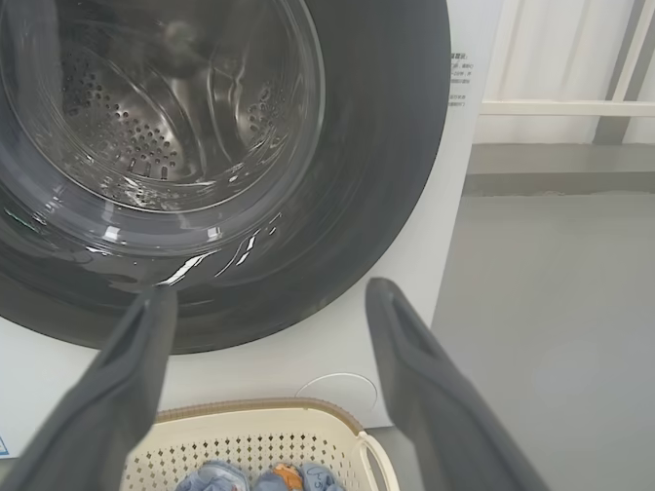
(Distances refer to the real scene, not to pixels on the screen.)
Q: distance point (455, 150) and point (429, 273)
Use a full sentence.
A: The segment joining point (455, 150) and point (429, 273) has a length of 136 millimeters.
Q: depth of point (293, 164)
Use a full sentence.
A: The photo places point (293, 164) at a depth of 426 millimeters.
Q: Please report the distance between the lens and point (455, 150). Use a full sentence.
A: From where the picture was taken, point (455, 150) is about 444 millimeters away.
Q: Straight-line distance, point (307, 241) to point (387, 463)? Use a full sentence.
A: Measured point to point, point (307, 241) and point (387, 463) are 212 millimeters apart.
